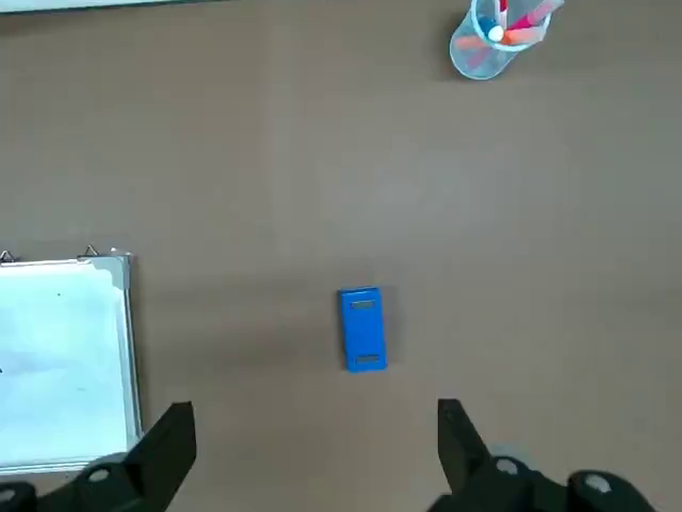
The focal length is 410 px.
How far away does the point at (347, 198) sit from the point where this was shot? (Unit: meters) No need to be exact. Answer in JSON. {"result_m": 0.56}
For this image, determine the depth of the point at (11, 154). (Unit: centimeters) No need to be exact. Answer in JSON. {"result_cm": 56}
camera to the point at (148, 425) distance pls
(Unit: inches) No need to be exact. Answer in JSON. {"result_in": 23}
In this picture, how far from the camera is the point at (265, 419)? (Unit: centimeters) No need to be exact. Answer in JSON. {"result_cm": 58}
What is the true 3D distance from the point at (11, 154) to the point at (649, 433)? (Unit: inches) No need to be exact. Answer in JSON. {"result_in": 38}
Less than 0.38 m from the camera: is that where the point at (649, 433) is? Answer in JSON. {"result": false}
